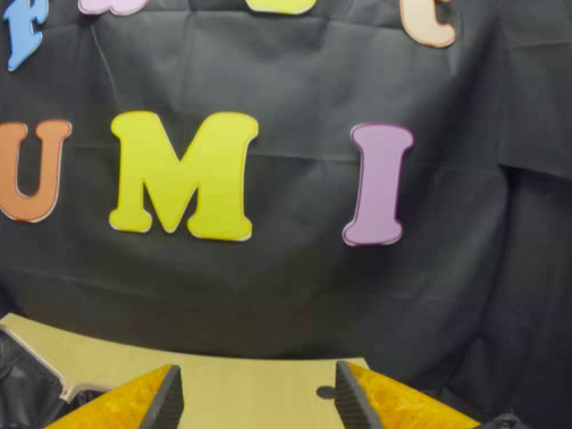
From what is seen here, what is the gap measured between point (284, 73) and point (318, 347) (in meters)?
0.752

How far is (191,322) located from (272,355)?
0.748 feet

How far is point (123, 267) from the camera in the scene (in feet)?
2.755

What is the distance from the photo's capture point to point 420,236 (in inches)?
34.54

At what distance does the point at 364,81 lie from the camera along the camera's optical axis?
0.817m

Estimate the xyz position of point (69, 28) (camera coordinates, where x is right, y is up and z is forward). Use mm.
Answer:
(-579, 606, 791)

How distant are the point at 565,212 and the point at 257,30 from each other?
36.07 inches

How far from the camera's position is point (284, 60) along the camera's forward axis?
2.632 ft

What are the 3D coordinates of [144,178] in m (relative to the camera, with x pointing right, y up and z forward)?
(-0.321, 0.098, 0.811)

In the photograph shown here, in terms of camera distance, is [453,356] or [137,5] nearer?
[137,5]

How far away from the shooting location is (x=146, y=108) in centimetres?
80.5

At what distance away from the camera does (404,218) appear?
2.802ft

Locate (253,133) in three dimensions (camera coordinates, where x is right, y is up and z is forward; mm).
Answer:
(-67, 204, 801)

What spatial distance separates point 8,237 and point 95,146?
414 millimetres

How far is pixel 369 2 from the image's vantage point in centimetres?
80.5

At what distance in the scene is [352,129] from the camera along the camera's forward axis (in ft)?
2.659

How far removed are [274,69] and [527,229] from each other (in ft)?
2.630

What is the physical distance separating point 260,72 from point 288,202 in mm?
346

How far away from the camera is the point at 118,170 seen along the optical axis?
32.53 inches
